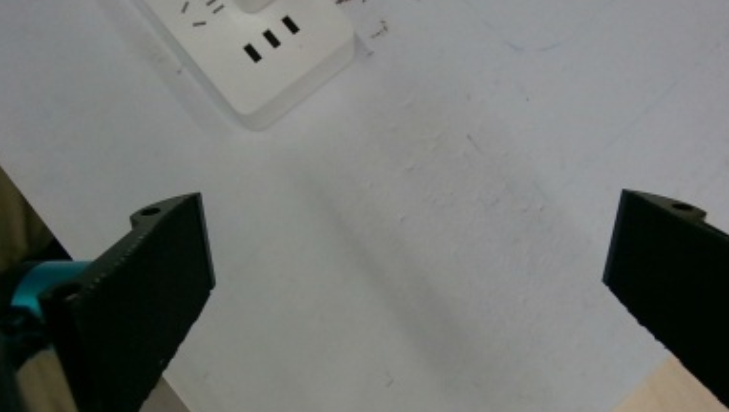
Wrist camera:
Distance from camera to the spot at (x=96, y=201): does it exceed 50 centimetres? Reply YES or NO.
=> NO
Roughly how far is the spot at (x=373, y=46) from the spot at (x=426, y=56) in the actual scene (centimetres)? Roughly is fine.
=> 4 centimetres
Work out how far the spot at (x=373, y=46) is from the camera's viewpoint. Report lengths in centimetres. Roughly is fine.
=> 27 centimetres
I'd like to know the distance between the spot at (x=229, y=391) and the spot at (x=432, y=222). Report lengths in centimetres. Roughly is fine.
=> 16 centimetres
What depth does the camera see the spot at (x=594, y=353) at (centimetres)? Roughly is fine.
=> 25 centimetres
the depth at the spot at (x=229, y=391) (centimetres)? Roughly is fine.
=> 24 centimetres
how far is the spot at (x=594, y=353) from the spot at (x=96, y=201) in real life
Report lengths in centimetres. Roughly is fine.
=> 32 centimetres
